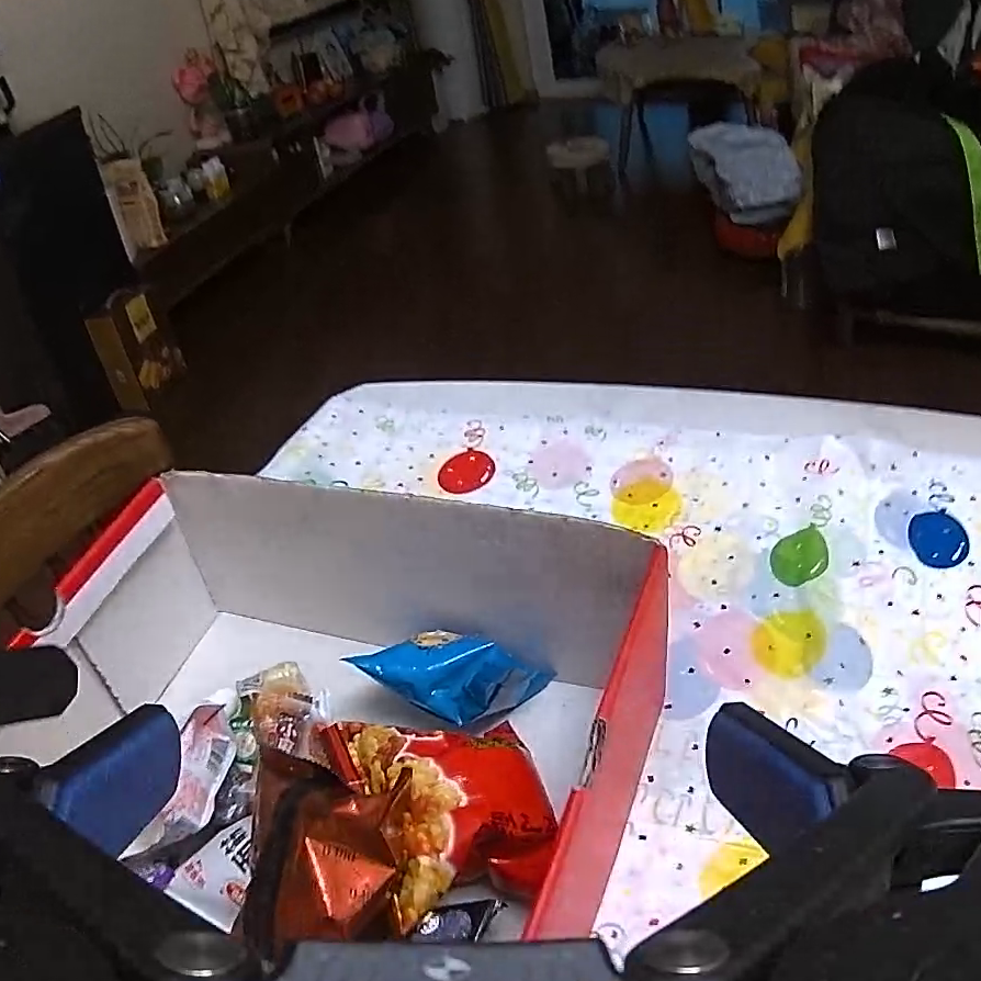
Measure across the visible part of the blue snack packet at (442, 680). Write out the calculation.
True size: about 3.9 cm
Endpoints: (427, 711), (465, 635)
Apparent size = sqrt((465 - 427)^2 + (711 - 635)^2) = 85 px
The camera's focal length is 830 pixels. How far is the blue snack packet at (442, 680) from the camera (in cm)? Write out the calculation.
Distance = focal length * true size / apparent size = 830 * 3.9 / 85 = 38.1 cm
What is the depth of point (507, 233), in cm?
278.3
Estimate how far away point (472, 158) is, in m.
3.596
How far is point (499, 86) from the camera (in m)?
4.274
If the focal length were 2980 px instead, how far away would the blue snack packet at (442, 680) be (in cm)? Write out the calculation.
Distance = focal length * true size / apparent size = 2980 * 3.9 / 85 = 136.7 cm
